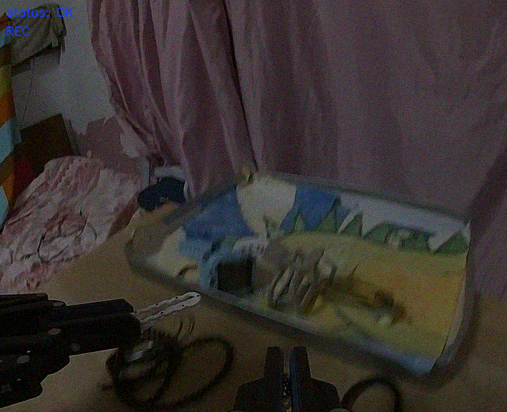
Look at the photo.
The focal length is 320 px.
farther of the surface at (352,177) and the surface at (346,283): The surface at (352,177)
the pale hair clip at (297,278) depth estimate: 0.249 m
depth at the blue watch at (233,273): 0.278 m
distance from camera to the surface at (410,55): 0.621 m
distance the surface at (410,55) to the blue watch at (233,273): 0.670 m
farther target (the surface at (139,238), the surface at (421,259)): The surface at (139,238)
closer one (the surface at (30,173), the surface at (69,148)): The surface at (30,173)
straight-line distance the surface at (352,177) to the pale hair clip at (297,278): 0.702 m
